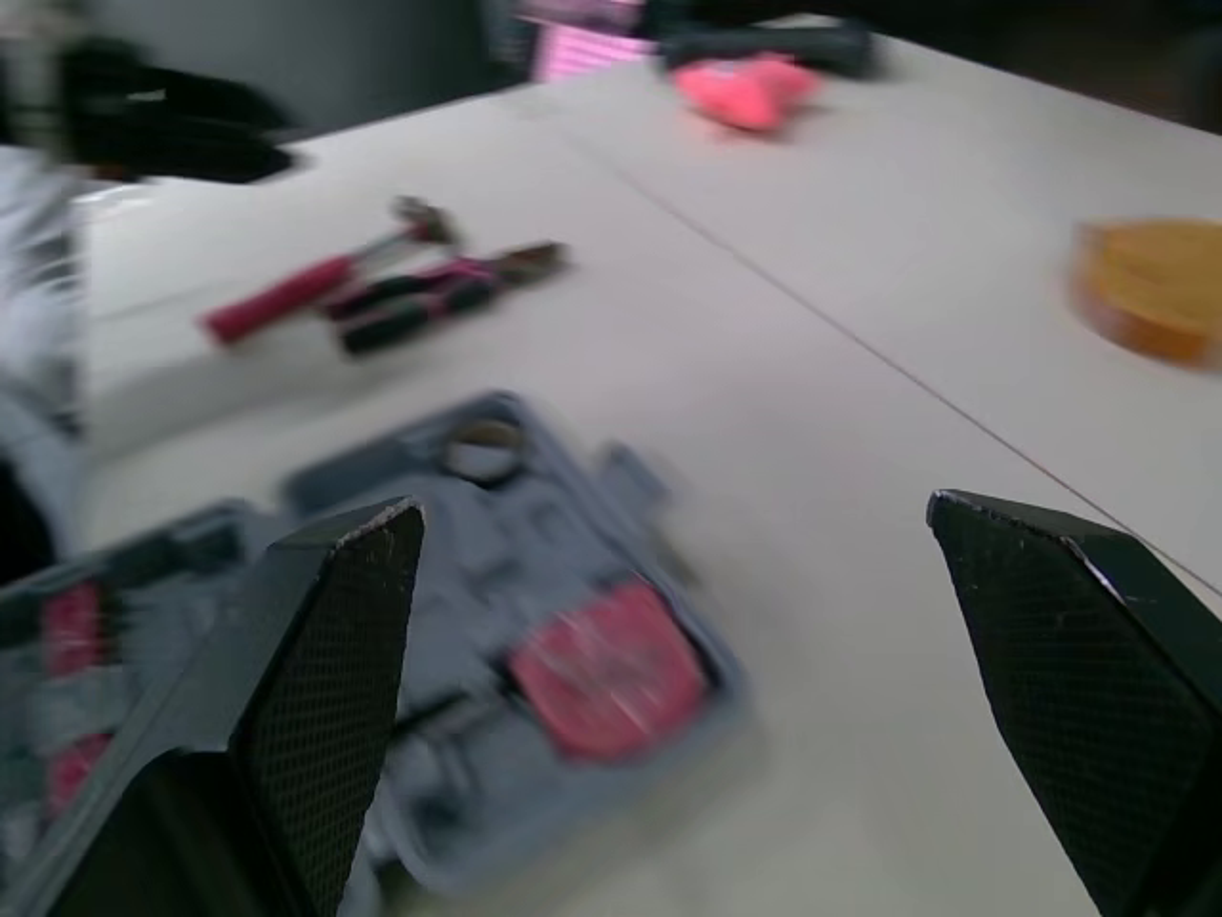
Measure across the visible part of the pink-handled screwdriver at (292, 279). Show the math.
Actual size ≈ 17.1 cm
Edges: (202, 317), (448, 216)
Size in pixels = √((448 − 202)² + (317 − 216)²) = 266 px
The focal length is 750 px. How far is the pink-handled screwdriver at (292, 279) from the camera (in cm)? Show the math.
Depth = focal length × actual size / size in pixels = 750 × 17.1 / 266 = 48.2 cm
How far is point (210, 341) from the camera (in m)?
0.45
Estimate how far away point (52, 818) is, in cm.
23.4
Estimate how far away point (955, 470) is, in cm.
32.8
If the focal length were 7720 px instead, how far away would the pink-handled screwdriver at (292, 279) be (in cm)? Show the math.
Depth = focal length × actual size / size in pixels = 7720 × 17.1 / 266 = 496.3 cm
